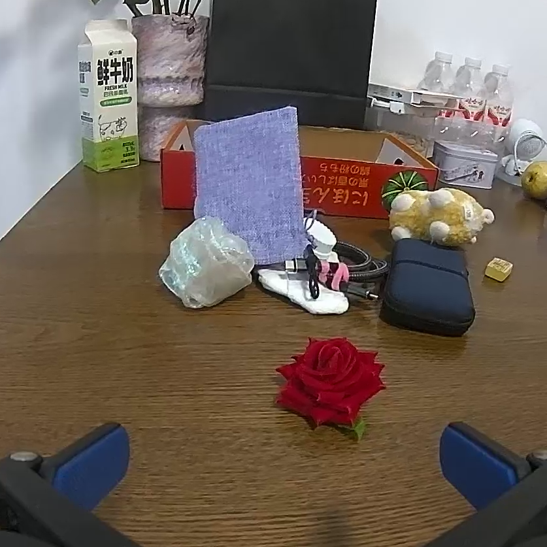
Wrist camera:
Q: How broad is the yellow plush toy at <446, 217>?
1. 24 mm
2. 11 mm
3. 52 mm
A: 3
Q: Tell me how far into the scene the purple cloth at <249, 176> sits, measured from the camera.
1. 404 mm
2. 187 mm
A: 1
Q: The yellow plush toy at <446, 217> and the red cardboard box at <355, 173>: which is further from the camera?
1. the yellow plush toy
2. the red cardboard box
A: 2
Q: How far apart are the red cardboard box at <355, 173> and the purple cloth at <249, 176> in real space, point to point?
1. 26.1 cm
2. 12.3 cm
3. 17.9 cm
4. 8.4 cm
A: 3
